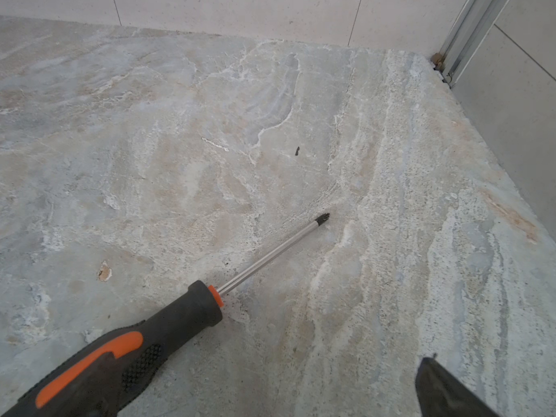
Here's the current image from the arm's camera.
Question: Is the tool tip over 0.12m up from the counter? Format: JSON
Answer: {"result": false}

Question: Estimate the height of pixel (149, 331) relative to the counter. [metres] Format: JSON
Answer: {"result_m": 0.022}

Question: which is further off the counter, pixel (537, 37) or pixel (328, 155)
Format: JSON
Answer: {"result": "pixel (537, 37)"}

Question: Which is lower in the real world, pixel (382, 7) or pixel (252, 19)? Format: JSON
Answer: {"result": "pixel (252, 19)"}

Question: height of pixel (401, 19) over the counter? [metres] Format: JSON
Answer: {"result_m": 0.030}

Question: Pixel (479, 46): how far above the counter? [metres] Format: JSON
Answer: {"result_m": 0.026}

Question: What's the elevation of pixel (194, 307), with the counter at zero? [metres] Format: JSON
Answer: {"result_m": 0.019}

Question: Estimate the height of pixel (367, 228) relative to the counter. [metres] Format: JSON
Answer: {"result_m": 0.000}

